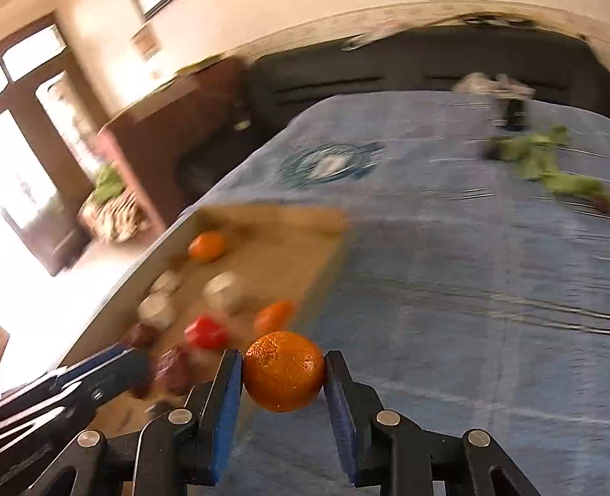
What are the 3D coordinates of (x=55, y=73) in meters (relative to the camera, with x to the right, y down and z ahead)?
(-2.552, -1.978, 2.068)

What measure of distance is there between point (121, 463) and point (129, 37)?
304.2cm

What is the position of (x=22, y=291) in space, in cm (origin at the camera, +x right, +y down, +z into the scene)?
(-283.9, 35.9, 211.8)

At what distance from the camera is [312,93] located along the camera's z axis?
139.3cm

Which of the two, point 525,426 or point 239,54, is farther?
point 239,54

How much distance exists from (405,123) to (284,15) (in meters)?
1.455

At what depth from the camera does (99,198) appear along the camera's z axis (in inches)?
77.95

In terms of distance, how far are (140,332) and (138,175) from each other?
1354 millimetres

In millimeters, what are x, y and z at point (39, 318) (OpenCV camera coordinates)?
(-2254, 546, 1849)

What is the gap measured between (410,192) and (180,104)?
148.7 centimetres

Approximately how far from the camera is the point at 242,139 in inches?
59.81

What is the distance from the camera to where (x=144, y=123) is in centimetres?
128.4

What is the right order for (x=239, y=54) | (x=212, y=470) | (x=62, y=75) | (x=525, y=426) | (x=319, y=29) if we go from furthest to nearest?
(x=62, y=75), (x=239, y=54), (x=319, y=29), (x=525, y=426), (x=212, y=470)

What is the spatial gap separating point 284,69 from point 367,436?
5.492ft

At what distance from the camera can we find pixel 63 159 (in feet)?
7.682

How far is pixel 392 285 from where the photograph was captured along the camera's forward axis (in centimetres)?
24.5

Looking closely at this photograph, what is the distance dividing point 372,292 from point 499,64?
4.004ft

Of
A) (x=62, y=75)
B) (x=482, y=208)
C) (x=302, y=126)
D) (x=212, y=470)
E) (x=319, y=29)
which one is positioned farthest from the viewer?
(x=62, y=75)

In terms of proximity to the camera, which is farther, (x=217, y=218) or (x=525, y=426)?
(x=217, y=218)

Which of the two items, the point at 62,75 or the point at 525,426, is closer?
the point at 525,426

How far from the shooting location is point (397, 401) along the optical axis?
17.2 centimetres

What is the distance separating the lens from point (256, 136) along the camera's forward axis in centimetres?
155.9

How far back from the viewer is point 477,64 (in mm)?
920
